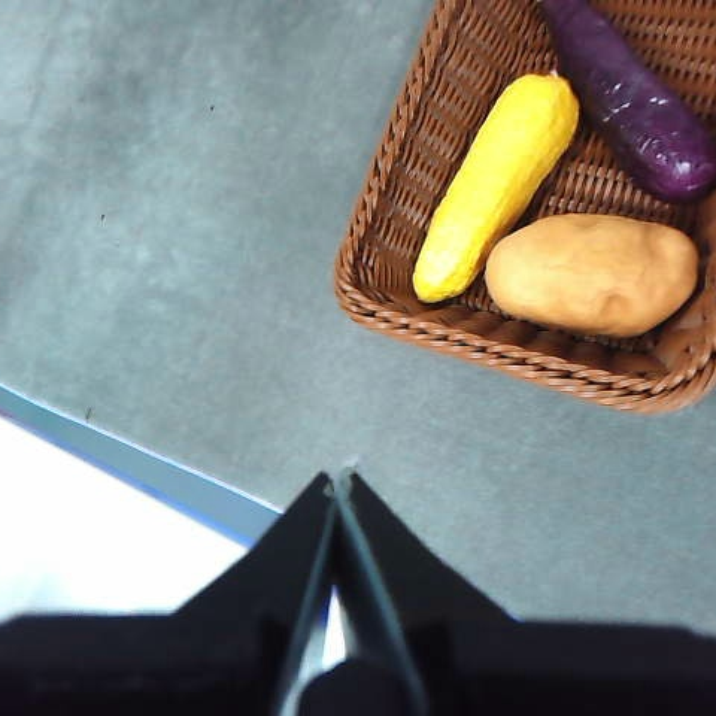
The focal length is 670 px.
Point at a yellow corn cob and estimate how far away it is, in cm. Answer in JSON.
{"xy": [528, 130], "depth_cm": 33.7}
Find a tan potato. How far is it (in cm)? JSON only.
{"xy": [594, 275], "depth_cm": 30.0}
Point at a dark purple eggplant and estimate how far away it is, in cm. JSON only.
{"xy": [660, 142], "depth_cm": 31.6}
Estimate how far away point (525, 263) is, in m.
0.317
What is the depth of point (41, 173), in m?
0.578
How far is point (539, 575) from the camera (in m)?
0.345
